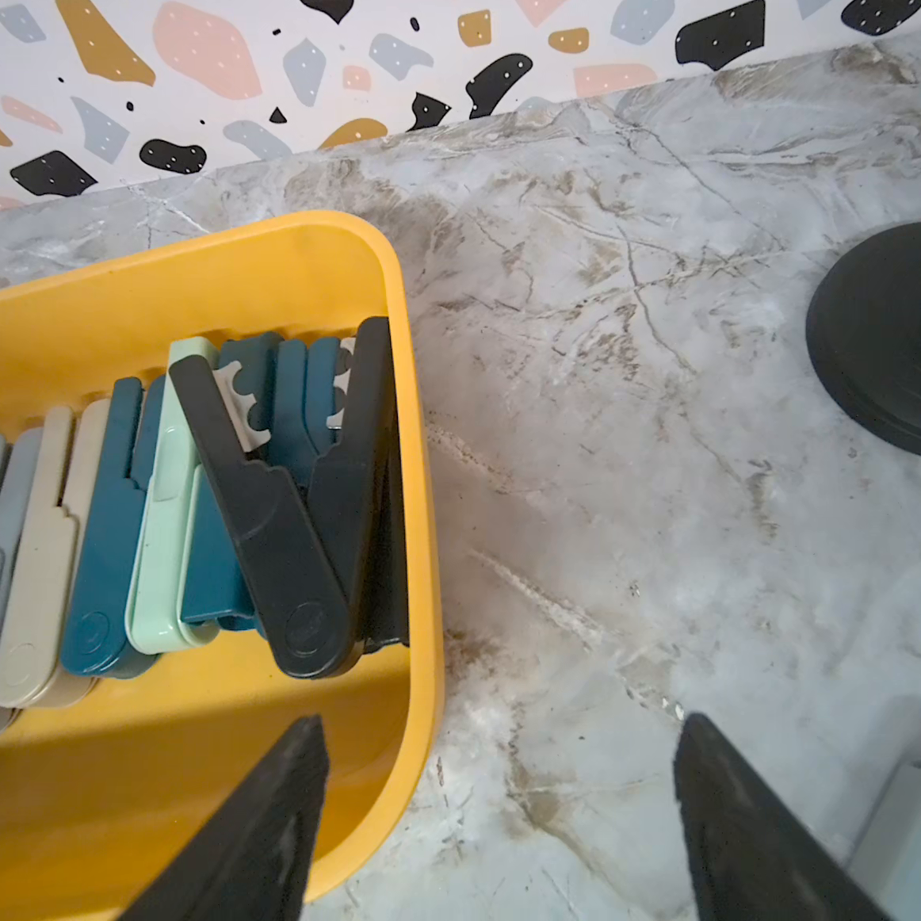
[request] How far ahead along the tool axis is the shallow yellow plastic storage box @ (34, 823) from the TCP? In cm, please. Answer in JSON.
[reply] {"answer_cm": 7.4}
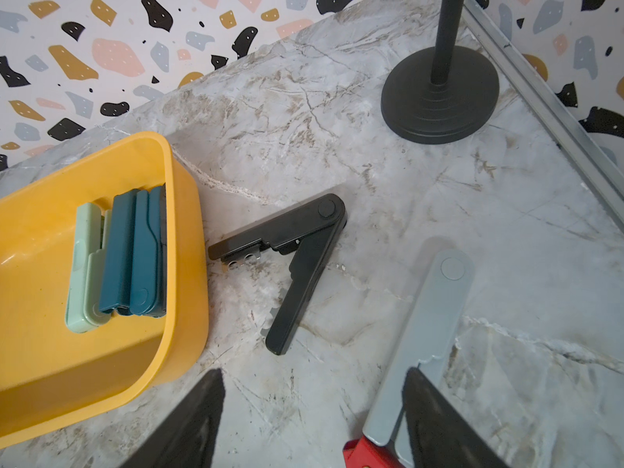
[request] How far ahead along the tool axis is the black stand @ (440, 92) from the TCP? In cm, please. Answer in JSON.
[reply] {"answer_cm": 23.5}
